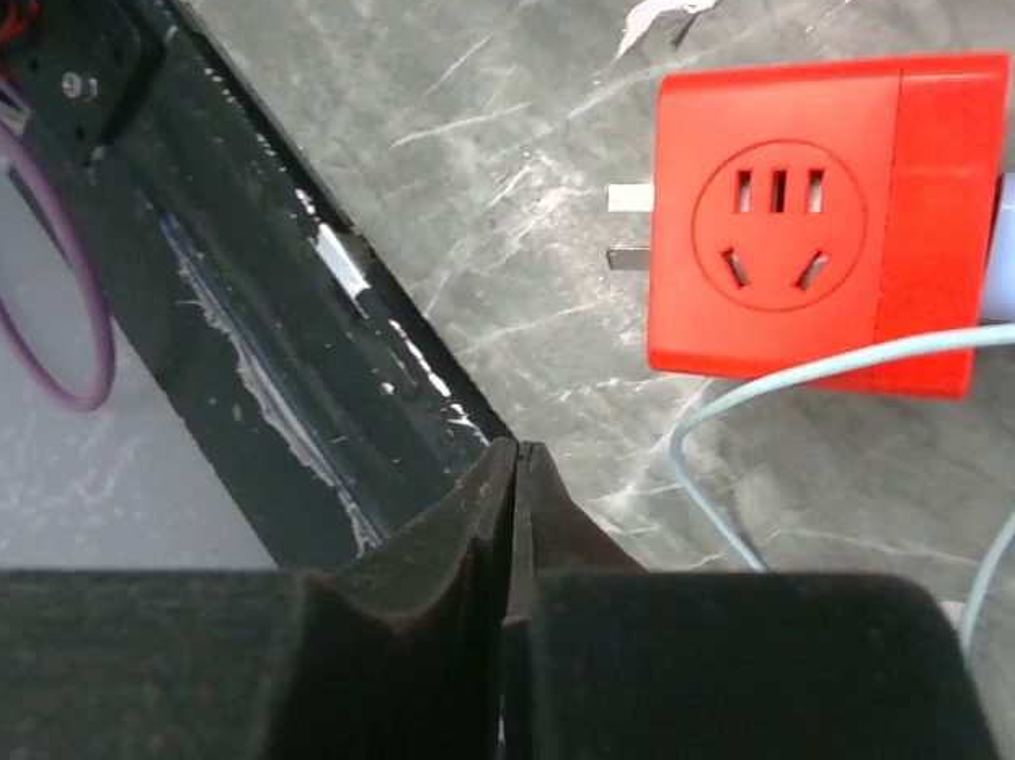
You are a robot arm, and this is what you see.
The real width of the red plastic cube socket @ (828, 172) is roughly 2.2 inches.
